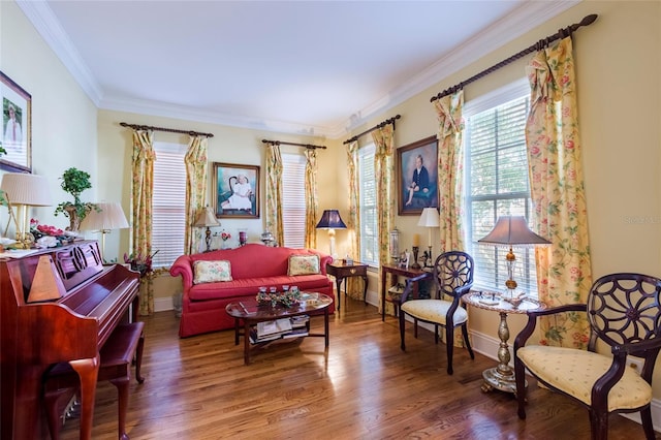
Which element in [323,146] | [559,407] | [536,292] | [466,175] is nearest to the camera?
[559,407]

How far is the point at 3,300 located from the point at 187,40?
8.62 ft

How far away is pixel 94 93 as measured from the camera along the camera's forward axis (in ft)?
12.8

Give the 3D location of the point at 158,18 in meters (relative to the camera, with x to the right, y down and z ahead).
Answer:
(-1.50, -1.76, 2.61)

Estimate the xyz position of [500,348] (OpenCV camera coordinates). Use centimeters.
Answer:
(140, 106, 247)

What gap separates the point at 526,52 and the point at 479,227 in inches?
64.0

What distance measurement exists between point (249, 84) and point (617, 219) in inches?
154

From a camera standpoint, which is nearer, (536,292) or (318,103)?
(536,292)

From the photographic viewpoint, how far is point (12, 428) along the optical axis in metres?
1.35

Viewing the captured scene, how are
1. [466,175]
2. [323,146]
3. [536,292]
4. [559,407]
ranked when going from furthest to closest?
[323,146], [466,175], [536,292], [559,407]

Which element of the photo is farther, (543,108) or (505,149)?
(505,149)

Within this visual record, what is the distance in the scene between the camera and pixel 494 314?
2916 mm

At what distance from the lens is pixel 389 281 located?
4223 millimetres

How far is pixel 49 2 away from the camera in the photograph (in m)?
2.42

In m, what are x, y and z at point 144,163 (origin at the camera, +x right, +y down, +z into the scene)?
(-2.70, -0.81, 4.34)

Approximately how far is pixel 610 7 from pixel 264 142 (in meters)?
4.32

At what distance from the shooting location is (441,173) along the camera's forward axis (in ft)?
11.0

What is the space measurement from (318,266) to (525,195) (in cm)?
287

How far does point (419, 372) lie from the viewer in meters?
2.64

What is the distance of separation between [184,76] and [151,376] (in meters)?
3.26

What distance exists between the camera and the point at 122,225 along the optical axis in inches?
117

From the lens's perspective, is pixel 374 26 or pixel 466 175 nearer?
pixel 374 26

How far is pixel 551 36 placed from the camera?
240 cm
